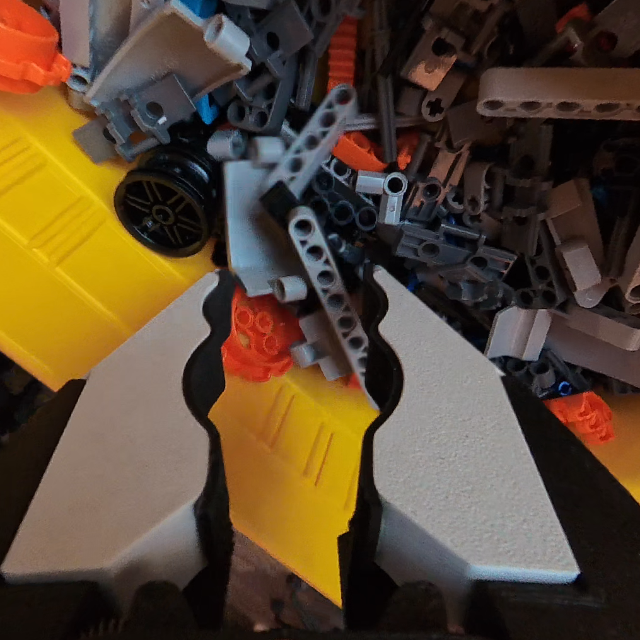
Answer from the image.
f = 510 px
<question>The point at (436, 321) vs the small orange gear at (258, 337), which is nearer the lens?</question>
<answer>the point at (436, 321)</answer>
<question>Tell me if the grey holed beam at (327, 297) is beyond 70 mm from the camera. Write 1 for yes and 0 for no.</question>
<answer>1</answer>
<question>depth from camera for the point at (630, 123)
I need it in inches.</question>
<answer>5.2 in</answer>
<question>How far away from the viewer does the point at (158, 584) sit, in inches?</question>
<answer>2.4 in</answer>
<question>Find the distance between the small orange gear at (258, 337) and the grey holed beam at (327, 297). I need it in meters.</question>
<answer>0.033 m</answer>
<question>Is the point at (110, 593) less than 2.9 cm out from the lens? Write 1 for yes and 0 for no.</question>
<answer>0</answer>
